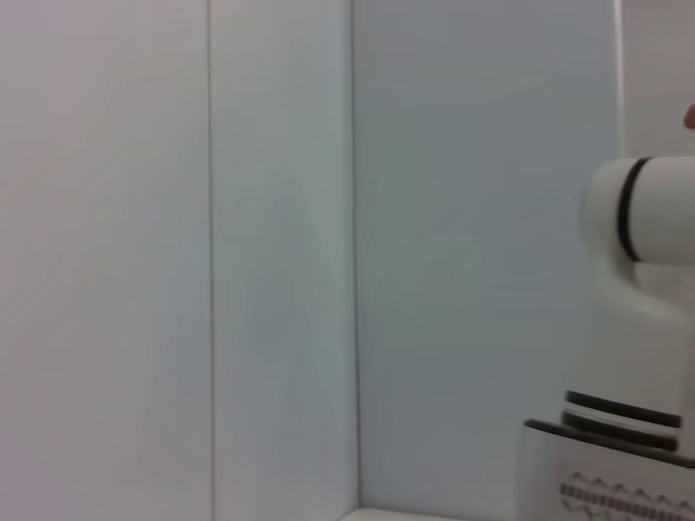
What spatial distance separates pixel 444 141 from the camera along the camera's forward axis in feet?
3.287

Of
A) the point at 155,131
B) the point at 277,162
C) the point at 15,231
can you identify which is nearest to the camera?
the point at 15,231

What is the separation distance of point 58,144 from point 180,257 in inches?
6.87

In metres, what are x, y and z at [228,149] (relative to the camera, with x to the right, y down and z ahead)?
(-0.126, -0.130, 0.744)

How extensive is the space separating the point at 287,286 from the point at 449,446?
0.373m

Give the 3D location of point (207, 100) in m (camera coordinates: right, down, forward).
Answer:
(-0.142, -0.176, 0.710)

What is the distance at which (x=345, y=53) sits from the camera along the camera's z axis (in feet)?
3.440

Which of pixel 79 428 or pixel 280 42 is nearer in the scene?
pixel 79 428

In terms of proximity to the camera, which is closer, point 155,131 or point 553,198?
point 155,131

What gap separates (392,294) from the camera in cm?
104.5

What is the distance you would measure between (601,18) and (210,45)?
54.3 centimetres

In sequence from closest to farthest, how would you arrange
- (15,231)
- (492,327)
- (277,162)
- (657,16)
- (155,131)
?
1. (15,231)
2. (155,131)
3. (277,162)
4. (492,327)
5. (657,16)

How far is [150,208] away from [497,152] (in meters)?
0.549

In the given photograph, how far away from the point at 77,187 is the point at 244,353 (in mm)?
299

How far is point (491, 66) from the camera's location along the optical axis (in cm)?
97.2

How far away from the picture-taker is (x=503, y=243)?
0.972 metres

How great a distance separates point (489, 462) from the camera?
98.9 cm

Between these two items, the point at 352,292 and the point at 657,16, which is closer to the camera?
the point at 352,292

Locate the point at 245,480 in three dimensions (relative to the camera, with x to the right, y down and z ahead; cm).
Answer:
(-10.8, 24.8, 76.3)

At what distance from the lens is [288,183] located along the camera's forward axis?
0.872 meters

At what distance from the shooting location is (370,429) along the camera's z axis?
3.493ft

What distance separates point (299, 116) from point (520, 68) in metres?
0.329

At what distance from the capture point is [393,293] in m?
1.044
